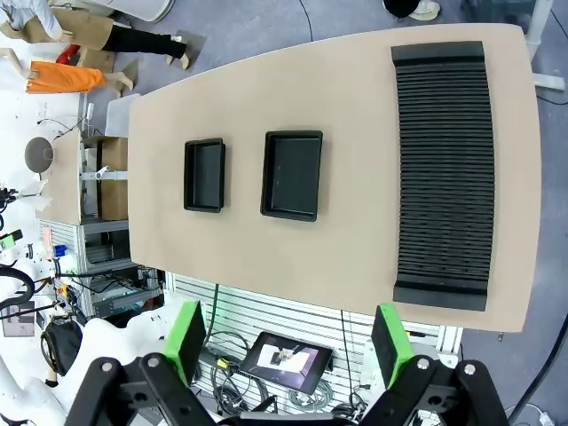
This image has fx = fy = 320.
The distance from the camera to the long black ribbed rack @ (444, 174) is 52 cm.
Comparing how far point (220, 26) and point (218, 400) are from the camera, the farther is point (220, 26).
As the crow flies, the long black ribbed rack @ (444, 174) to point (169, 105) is 81 cm.
